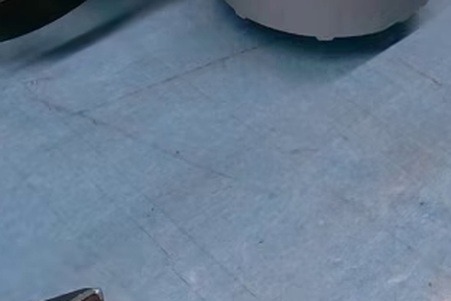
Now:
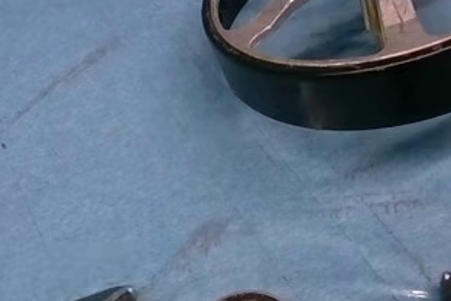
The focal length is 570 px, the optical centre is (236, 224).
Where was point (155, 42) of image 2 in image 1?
out of view
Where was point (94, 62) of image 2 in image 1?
out of view
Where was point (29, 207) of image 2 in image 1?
out of view
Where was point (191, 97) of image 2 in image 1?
out of view
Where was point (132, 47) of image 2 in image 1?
out of view
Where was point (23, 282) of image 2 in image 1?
out of view
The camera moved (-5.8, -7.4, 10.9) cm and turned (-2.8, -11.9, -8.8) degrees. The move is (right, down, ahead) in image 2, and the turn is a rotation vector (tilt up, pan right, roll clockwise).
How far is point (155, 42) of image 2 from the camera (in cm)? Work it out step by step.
In image 1: out of view, so can't triangulate
Depth by eye ≈ 16.6 cm
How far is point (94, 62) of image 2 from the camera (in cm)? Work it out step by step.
In image 1: out of view, so can't triangulate
Depth by eye ≈ 16.4 cm
